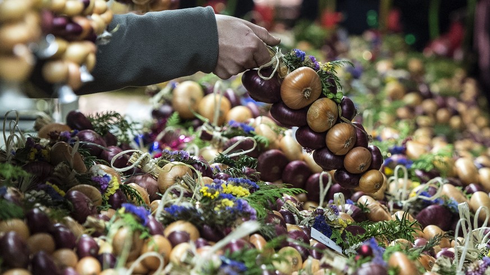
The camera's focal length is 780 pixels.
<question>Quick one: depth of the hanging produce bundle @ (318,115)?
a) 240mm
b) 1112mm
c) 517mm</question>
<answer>b</answer>
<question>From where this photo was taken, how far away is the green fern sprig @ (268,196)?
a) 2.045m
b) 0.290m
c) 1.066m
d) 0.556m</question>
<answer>c</answer>
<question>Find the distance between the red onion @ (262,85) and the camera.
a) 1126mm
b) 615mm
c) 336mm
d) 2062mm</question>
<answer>a</answer>
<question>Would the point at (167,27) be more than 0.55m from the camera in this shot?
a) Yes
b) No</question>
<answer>a</answer>
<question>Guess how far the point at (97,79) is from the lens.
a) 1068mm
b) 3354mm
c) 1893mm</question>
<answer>a</answer>
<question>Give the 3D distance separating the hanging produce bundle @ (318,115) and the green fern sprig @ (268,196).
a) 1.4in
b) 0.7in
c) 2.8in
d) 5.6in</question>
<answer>d</answer>
